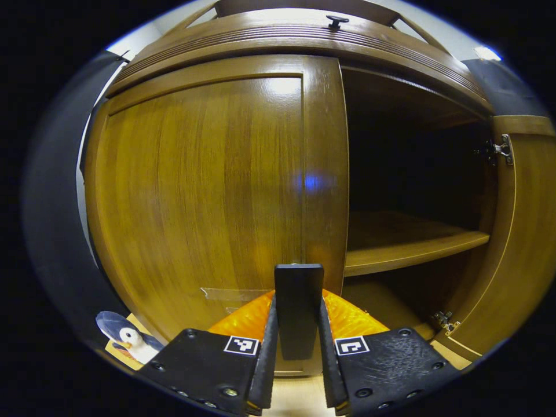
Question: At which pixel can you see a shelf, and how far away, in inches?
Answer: 409,246, 6.1 in

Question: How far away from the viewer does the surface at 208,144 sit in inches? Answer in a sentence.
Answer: The distance from the camera to the surface at 208,144 is 4.7 in.

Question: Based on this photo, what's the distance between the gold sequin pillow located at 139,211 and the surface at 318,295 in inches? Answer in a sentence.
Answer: I can't see the gold sequin pillow here.

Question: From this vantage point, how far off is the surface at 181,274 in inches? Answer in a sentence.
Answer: Measured from the camera, the surface at 181,274 is 5.7 in away.

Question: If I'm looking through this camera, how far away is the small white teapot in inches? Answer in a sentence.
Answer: I can't answer that: there isn't a small white teapot in the photo.

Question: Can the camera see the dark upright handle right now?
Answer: yes

